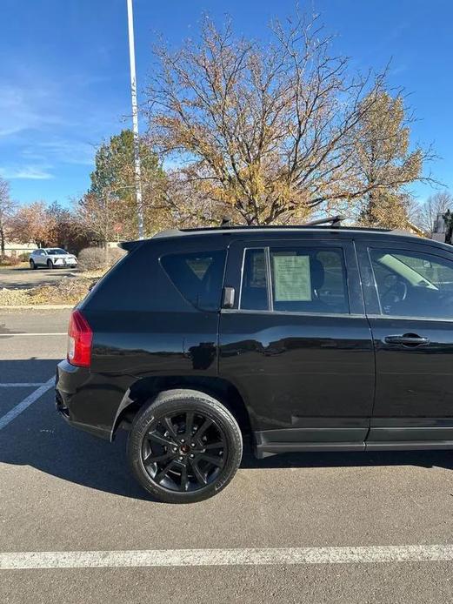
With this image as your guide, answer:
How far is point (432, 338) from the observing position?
9.29 feet

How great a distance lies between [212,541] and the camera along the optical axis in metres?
2.48

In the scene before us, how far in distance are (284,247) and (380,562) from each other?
1.98 meters

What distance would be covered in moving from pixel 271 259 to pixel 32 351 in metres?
5.45

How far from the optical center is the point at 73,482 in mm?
3125

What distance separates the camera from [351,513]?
2.76 m

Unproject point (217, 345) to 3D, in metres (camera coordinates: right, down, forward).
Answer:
(-0.06, 0.29, 2.80)

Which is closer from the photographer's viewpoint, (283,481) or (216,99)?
(283,481)

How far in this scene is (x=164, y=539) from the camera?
251cm

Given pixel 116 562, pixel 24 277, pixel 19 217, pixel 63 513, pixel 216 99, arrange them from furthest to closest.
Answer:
pixel 19 217, pixel 24 277, pixel 216 99, pixel 63 513, pixel 116 562

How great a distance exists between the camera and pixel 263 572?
89.0 inches

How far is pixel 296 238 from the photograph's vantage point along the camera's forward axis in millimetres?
3035

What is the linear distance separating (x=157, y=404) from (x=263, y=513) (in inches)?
38.6

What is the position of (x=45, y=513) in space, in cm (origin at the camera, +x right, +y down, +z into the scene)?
(-117, 137, 276)

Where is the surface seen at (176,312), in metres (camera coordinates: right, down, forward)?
(-0.34, 0.07, 2.89)

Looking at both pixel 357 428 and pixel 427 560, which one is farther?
pixel 357 428

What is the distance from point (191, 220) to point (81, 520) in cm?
1048

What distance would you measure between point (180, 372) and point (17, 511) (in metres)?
1.39

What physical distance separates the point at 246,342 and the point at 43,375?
3900mm

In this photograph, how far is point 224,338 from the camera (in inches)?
110

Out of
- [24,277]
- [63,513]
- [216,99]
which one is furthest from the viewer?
[24,277]

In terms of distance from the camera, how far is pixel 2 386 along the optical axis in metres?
5.21

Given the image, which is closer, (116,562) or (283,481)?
(116,562)
